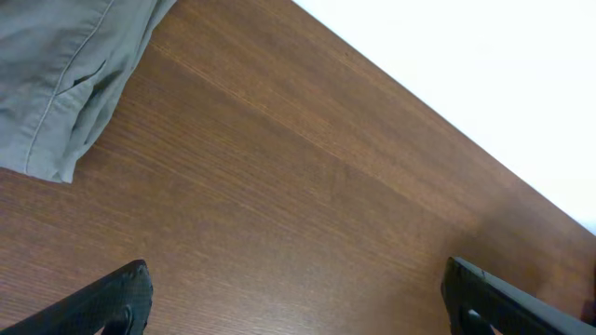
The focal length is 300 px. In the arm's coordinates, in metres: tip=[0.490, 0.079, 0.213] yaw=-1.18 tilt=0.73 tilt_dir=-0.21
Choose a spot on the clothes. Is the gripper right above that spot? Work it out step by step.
Clothes: at (56, 75)
Where the gripper would land: (194, 227)
Error right in the image ≈ -0.110 m
Error up in the image ≈ 0.114 m
Image right, in the arm's axes = (cos(yaw), sin(yaw)) = (cos(-1.18), sin(-1.18)) = (0.381, -0.925)
Image up, in the arm's axes = (-sin(yaw), cos(yaw)) = (0.925, 0.381)
Move = error right × image right + error up × image up = -0.110 × (0.381, -0.925) + 0.114 × (0.925, 0.381) = (0.064, 0.145) m
Goal = tip + move = (0.490, 0.079) + (0.064, 0.145) = (0.554, 0.224) m
Distance to move = √(0.064² + 0.145²) = 0.158 m
Lined up (within 0.02 m)? 0.158 ≥ 0.02, so no
